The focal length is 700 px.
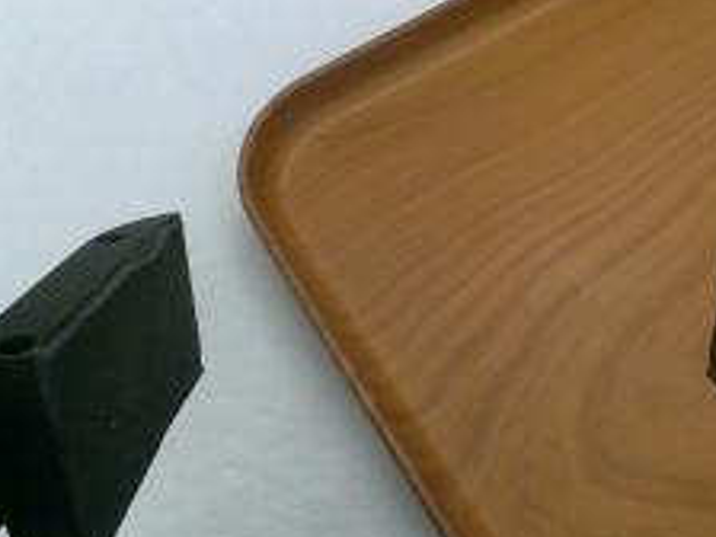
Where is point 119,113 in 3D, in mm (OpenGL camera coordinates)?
(-73, 48, -219)

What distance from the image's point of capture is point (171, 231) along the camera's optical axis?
10.1cm

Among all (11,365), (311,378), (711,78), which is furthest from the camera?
(711,78)

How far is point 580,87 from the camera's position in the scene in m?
0.196

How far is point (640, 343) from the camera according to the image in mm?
159

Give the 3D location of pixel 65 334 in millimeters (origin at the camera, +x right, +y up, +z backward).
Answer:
(-31, -7, -75)

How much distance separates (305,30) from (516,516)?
0.523ft

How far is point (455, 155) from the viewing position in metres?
0.191

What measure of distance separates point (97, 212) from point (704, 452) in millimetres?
169

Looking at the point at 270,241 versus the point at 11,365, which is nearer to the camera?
the point at 11,365

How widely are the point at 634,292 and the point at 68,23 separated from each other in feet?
0.662

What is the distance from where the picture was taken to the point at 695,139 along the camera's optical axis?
0.182 m

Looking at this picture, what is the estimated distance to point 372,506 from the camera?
0.154m

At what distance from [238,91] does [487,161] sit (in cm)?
8.1

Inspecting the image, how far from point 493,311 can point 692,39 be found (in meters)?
0.106

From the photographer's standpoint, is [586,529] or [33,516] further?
[586,529]

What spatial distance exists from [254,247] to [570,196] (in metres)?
0.085

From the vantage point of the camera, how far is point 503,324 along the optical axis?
0.546ft

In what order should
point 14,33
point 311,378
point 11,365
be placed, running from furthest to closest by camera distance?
point 14,33
point 311,378
point 11,365

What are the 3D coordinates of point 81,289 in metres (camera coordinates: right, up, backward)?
(-0.032, -0.002, -0.084)

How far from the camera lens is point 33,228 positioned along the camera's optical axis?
0.667ft

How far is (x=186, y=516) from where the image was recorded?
0.159 meters

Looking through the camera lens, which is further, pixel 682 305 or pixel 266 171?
pixel 266 171
